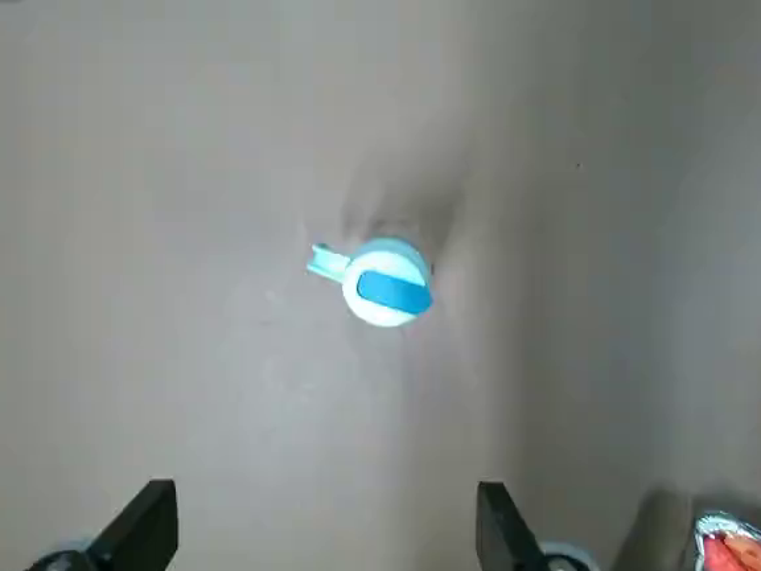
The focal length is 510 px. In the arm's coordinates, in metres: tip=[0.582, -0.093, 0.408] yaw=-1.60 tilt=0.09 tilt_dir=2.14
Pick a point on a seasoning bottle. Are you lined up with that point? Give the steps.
Seasoning bottle: at (385, 280)
Where the gripper would land: (383, 304)
Gap right in the picture ≈ 0.008 m
Gap up in the picture ≈ 0.044 m
Picture right, in the arm's axes = (cos(yaw), sin(yaw)) = (cos(-1.60), sin(-1.60)) = (-0.029, -1.000)
Picture up, in the arm's axes = (-sin(yaw), cos(yaw)) = (1.000, -0.029)
Move = gap right · picture right + gap up · picture up = 0.008 · (-0.029, -1.000) + 0.044 · (1.000, -0.029) = (0.044, -0.009) m
Target = tip + move = (0.582, -0.093) + (0.044, -0.009) = (0.626, -0.102) m
Length of the move = √(0.044² + (-0.009)²) = 0.045 m
Lined up (within 0.02 m)? 0.045 ≥ 0.02, so no
